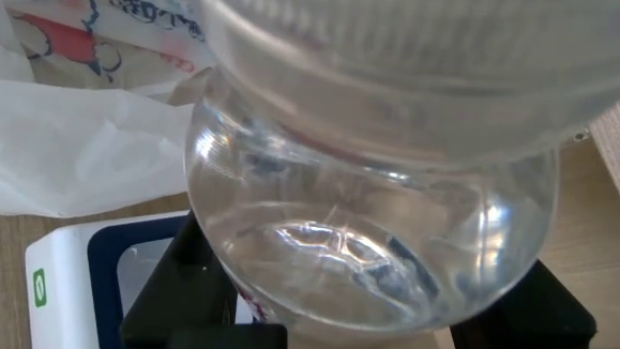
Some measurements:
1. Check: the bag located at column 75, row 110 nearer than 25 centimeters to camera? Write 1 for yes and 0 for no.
1
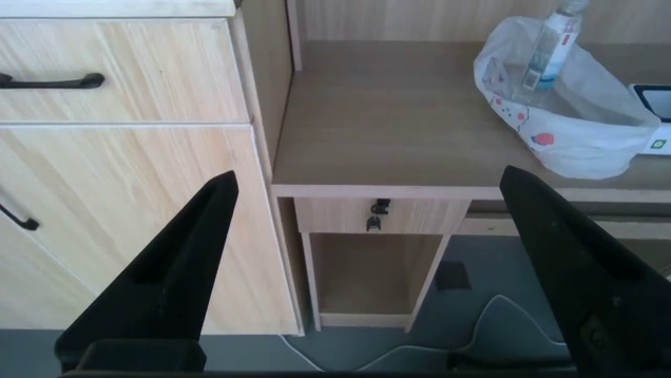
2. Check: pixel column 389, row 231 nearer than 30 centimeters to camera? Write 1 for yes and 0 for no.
0
